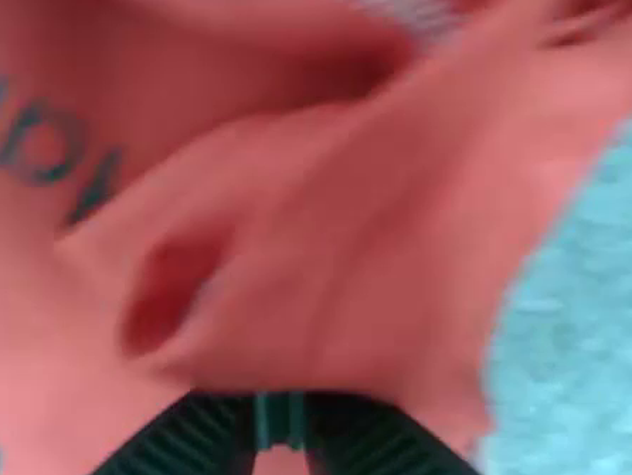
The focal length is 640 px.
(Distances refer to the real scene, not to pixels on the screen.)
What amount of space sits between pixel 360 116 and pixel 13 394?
90 mm

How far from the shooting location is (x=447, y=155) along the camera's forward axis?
0.115m

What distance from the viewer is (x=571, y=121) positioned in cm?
11.4

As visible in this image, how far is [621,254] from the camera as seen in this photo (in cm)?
14.1

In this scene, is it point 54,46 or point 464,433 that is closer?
point 54,46

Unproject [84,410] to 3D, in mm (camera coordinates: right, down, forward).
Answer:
(-48, 36, 134)

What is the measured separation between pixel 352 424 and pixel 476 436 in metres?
0.052

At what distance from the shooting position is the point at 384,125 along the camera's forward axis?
0.365 ft

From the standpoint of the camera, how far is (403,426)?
10.5cm

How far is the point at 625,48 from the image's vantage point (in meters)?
0.108

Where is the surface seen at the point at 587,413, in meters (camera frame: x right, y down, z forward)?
(0.067, 0.043, 0.156)

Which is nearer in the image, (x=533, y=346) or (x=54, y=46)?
(x=54, y=46)

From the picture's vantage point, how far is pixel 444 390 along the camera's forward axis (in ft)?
0.444

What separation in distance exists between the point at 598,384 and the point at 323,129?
0.095 meters

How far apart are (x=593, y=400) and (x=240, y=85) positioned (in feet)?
0.368

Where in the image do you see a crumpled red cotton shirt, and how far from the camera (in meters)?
(340, 199), 0.115 meters

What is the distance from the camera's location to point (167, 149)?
120 millimetres
